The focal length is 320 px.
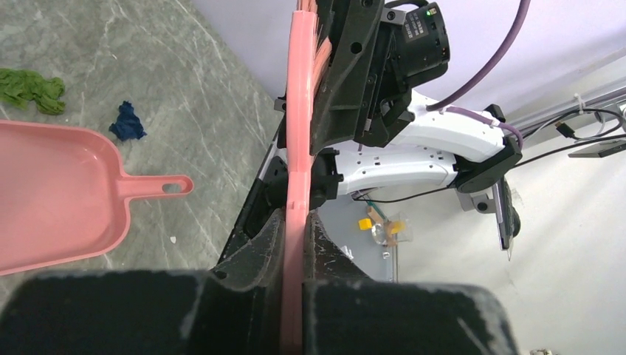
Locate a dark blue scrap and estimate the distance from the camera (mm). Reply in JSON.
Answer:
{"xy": [127, 122], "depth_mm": 395}

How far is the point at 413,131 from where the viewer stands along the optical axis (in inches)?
15.56

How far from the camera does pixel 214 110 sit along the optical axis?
1.840 feet

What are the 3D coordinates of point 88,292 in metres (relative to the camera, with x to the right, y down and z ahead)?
(-0.025, 0.013, 0.035)

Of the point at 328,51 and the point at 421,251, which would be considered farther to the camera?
the point at 421,251

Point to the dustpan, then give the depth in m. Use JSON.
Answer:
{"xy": [51, 192], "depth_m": 0.318}

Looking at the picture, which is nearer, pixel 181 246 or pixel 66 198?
pixel 66 198

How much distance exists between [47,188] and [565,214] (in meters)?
1.318

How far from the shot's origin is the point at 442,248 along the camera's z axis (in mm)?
1229

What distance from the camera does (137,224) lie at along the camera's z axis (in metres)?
0.378

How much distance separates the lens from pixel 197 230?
44.4cm

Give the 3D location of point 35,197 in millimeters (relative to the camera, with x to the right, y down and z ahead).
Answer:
(-269, 18, 306)

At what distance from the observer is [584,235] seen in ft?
3.518

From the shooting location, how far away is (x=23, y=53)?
344mm

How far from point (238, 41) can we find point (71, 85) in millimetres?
388

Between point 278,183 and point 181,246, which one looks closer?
point 181,246

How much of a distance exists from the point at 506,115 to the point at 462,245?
64.1cm

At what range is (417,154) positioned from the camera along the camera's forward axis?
0.510 meters

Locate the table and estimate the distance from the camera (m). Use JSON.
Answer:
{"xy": [184, 89], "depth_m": 0.523}

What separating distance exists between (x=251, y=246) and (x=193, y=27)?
0.617 metres

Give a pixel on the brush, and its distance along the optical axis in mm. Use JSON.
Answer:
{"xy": [297, 133], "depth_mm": 136}
